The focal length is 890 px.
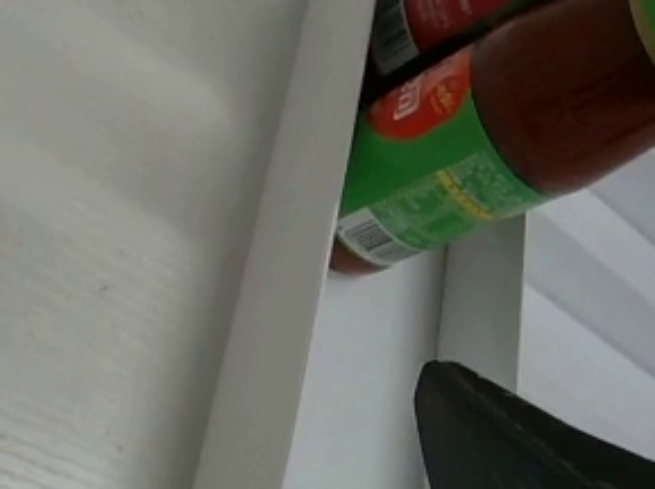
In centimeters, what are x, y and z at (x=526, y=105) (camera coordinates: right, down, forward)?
(5.2, -3.7, 25.1)

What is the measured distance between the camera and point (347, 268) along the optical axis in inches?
12.39

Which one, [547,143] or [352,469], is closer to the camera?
[547,143]

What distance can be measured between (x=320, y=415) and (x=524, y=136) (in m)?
0.11

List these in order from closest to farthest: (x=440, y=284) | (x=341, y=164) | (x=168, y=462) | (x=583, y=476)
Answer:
1. (x=583, y=476)
2. (x=168, y=462)
3. (x=341, y=164)
4. (x=440, y=284)

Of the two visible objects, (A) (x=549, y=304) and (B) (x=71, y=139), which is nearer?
(B) (x=71, y=139)

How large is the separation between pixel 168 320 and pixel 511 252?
0.14 meters

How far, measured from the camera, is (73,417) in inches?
9.09

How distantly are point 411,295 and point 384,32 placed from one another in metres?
0.10

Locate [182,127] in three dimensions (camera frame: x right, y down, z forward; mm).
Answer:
(-49, -39, 294)

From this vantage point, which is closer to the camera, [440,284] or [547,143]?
[547,143]

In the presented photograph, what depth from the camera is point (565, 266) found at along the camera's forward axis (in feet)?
1.28

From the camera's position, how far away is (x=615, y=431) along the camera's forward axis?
0.41m

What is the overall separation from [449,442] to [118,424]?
5.14 inches

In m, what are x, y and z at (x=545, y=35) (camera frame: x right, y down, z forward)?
(0.057, -0.056, 0.250)

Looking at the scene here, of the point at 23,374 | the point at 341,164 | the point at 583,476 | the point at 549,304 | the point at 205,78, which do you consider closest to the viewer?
the point at 583,476

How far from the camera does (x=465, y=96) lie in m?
0.26

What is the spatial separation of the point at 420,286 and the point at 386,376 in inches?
1.75

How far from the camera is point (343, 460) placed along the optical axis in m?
0.29

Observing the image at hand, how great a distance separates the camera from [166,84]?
296 mm

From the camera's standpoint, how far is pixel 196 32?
0.32 meters

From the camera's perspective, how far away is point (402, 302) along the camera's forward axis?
1.113ft
